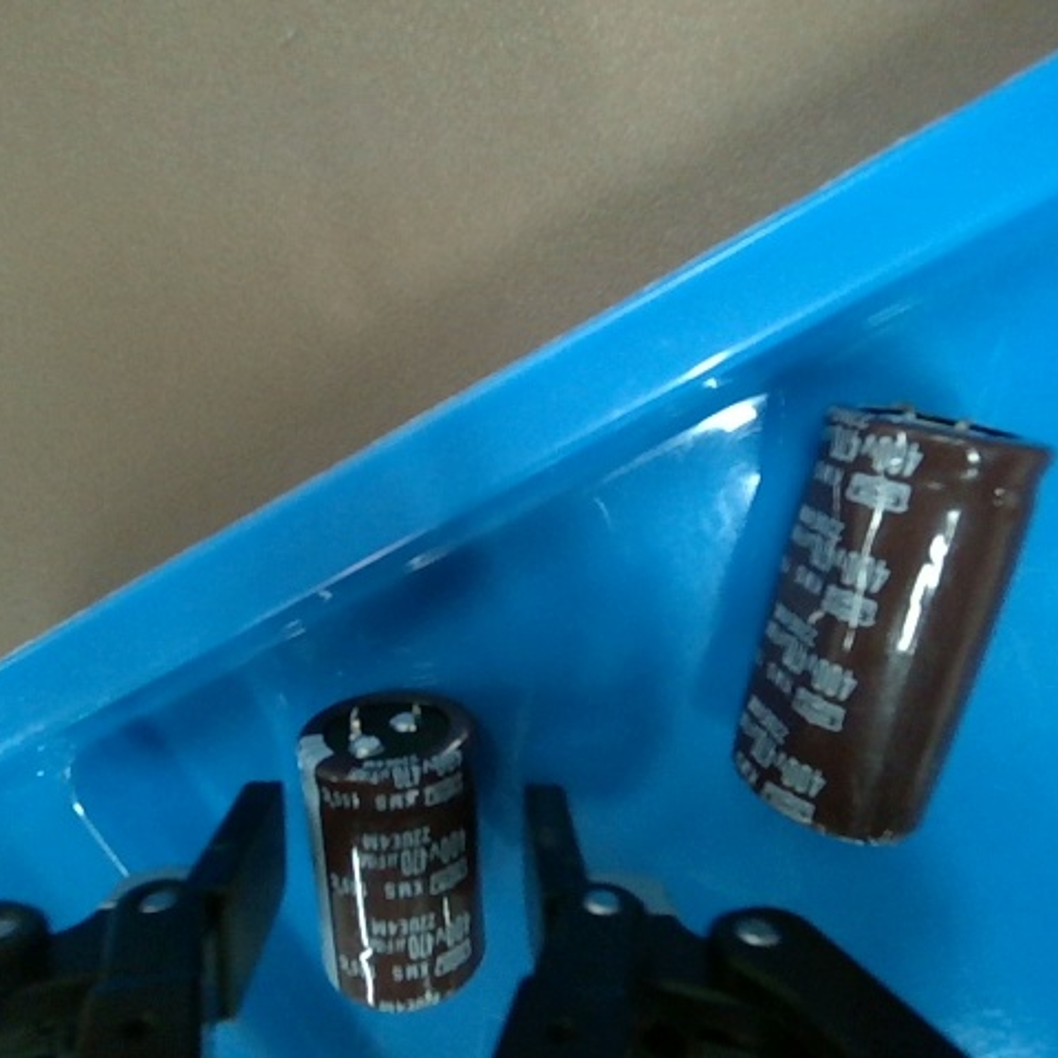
The brown capacitor is approximately 26 mm in width.
At full length, the brown capacitor measures close to 52 mm.
In this image, the depth of the brown capacitor is roughly 135 mm.
Along the camera's viewing axis, the tray is 112 mm out.
